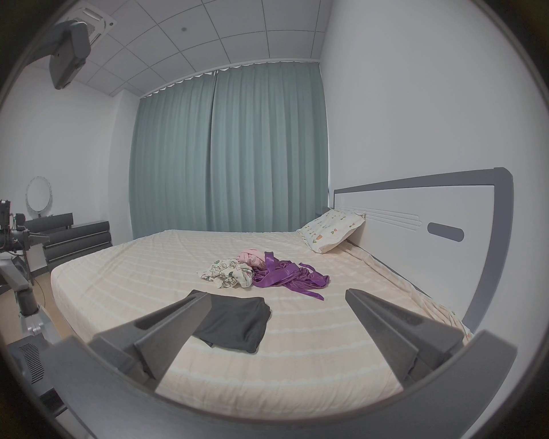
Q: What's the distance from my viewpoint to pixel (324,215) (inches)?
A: 57.1
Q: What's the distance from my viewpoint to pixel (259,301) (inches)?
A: 17.8
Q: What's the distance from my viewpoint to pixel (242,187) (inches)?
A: 74.1
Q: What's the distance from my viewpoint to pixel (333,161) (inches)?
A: 61.9
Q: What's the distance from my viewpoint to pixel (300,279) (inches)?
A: 23.2
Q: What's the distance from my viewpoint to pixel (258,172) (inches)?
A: 72.5
